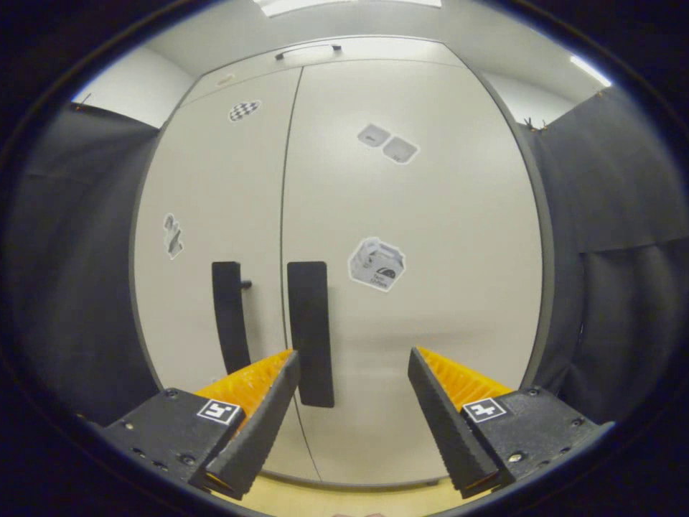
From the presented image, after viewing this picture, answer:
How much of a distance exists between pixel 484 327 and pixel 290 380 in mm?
174

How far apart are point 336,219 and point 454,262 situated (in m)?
0.112

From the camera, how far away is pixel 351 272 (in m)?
0.196

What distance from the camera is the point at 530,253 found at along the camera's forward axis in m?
0.171

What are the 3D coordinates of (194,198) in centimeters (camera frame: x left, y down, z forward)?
(18.0, -8.2, 22.4)

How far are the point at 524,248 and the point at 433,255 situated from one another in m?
0.098

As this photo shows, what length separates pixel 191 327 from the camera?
219mm

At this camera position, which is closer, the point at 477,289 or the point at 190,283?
the point at 477,289

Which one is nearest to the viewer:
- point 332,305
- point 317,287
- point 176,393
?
point 176,393

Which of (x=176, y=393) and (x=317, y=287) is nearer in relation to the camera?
(x=176, y=393)

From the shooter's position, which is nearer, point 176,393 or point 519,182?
point 176,393

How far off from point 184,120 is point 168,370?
1.460 ft

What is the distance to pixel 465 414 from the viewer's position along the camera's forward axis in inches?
2.39

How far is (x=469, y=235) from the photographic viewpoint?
18.2cm

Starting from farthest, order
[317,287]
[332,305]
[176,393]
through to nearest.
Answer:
[332,305] → [317,287] → [176,393]

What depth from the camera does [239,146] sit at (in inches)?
8.67

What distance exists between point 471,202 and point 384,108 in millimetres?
147

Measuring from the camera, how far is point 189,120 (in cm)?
24.0

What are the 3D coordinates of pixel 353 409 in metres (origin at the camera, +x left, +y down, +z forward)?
(-0.009, 0.178, 0.192)

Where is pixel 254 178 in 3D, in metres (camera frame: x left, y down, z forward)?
(0.094, -0.095, 0.214)

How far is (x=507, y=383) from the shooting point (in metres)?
0.169

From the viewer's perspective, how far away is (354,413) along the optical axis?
192mm

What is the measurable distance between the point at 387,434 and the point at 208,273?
0.948ft
